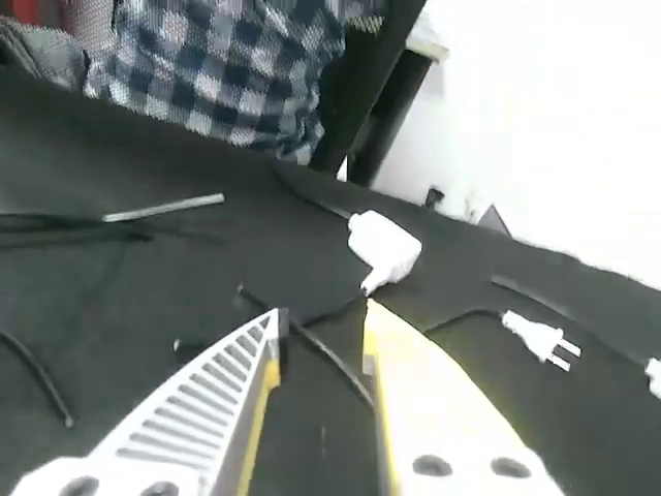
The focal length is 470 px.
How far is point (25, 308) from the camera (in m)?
0.217
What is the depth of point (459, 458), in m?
0.077
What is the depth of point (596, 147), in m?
1.090
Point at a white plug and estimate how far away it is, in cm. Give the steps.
Location: (377, 240)
Edge pixels: (375, 212), (395, 281)
Size in the image = sqrt((395 - 375)^2 + (281 - 212)^2) = 72 px
Real size: about 5.4 cm
Depth = focal length * real size / size in the image = 470 * 5.4 / 72 = 35.2 cm
